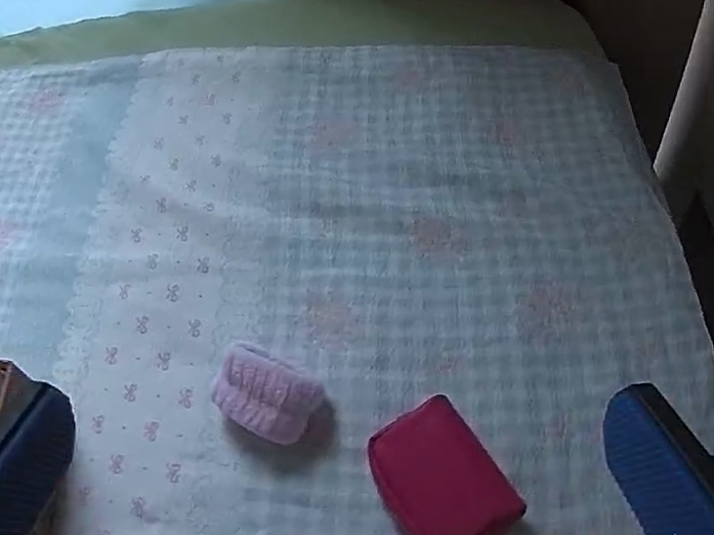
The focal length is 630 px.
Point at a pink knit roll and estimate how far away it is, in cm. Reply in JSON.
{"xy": [270, 395], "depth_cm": 41.2}
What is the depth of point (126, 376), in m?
0.484
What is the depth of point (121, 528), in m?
0.403
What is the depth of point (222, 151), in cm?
62.5
